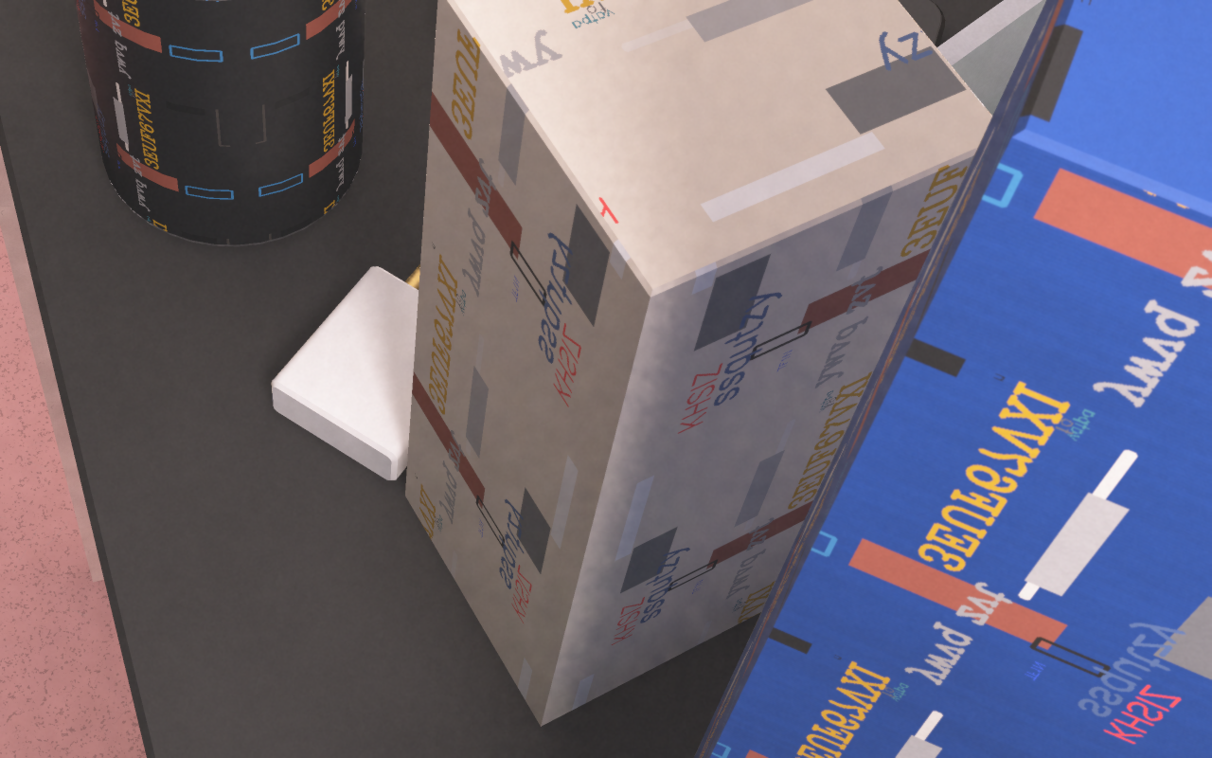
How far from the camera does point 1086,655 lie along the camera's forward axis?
23.7cm

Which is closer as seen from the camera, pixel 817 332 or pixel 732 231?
pixel 732 231

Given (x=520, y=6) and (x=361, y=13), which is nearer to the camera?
(x=520, y=6)

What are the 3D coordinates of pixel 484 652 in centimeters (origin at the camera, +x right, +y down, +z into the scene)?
(-3.1, 6.9, 48.4)

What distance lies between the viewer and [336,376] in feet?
1.648

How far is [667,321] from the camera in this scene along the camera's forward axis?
0.320 metres

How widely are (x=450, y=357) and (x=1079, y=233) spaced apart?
25.4 cm

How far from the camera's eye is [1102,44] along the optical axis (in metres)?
0.177

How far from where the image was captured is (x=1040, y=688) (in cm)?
24.8

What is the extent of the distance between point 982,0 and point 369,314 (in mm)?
239

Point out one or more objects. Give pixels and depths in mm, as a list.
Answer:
- plug (359,373): 504 mm

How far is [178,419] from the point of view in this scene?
507 millimetres

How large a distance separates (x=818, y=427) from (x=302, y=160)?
7.05 inches

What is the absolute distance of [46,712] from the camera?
1260mm

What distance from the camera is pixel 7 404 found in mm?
1372

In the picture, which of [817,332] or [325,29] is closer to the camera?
[817,332]

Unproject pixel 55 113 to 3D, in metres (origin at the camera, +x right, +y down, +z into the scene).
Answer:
(-0.160, -0.077, 0.553)

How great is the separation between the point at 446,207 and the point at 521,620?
116 millimetres
